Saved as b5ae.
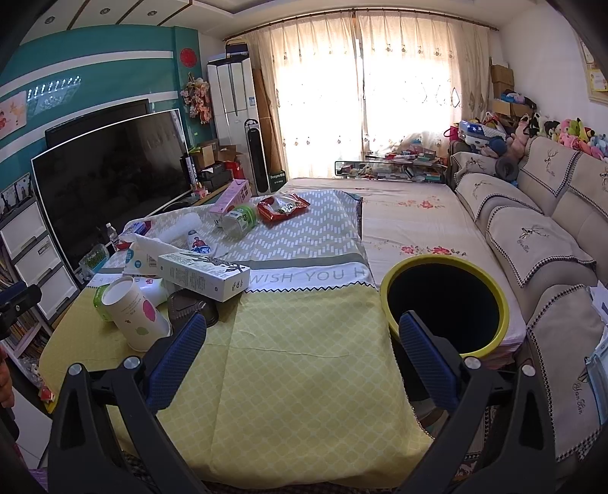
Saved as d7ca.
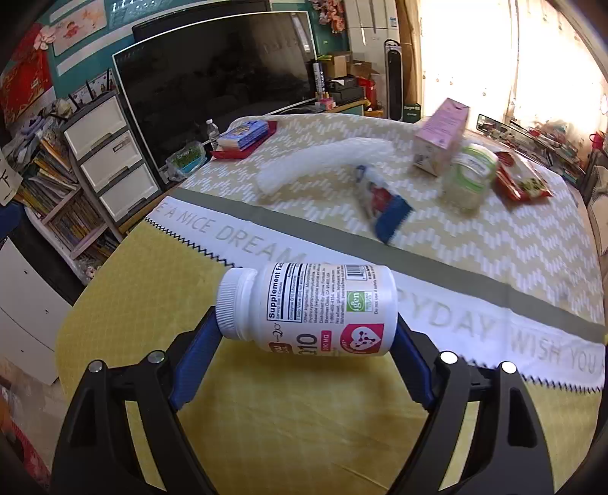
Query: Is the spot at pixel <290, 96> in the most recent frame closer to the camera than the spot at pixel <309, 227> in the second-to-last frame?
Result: Nope.
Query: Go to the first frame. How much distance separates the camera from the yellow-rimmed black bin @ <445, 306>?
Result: 41.1cm.
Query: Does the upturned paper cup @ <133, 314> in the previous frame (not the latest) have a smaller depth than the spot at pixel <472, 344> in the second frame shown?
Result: Nope.
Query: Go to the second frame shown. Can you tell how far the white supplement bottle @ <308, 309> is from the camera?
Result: 9.6cm.
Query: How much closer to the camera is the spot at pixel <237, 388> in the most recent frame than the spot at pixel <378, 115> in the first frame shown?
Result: 217.9cm.
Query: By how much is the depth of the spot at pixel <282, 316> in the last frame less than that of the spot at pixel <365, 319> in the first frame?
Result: 16.2cm.
